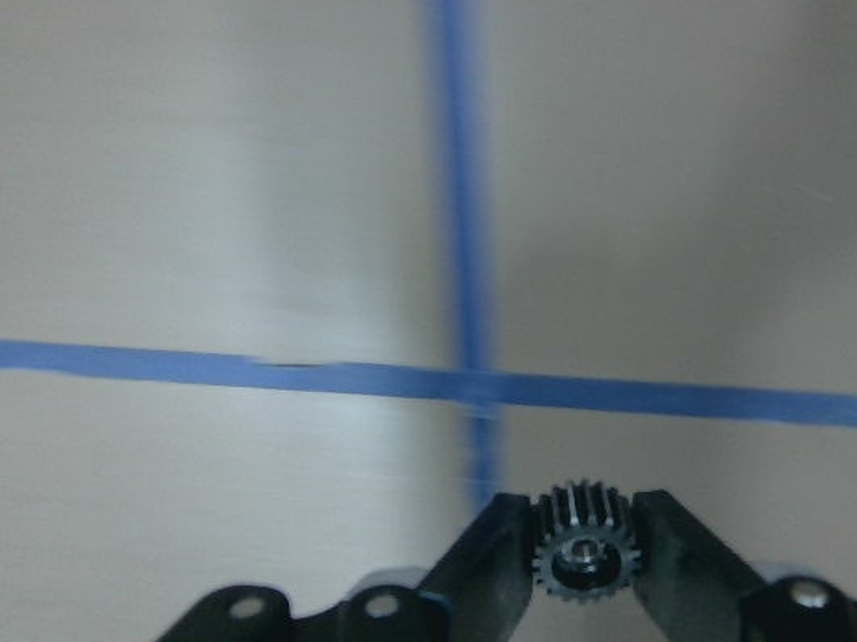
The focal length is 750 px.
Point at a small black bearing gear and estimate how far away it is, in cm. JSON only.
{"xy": [586, 552], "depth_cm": 13.4}
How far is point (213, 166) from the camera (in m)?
0.207
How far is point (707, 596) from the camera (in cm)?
11.3
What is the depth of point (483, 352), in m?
0.218
